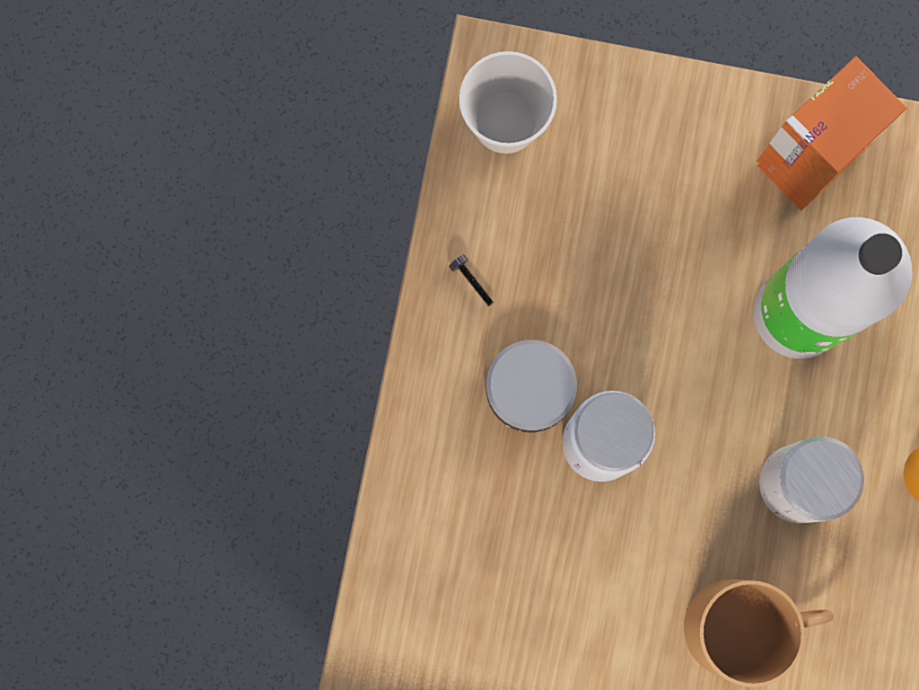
The spot at 730,667 and the can located at 530,385: distance, in centimeters? A rough figure will do. Write numbers in words.

Thirty-two centimetres.

How far is it from the bolt located at 470,278 over to the box located at 829,133, in centimeters? A rough figure will do. Write numbers in words.

Thirty-six centimetres.

How far from the camera would you say the bolt located at 470,278 is, in centimeters? A rough figure will do. Write numbers in words.

One hundred fifty-three centimetres.

Given the can located at 530,385 and the spot at 796,71, return the one closer to the camera.

The can located at 530,385.

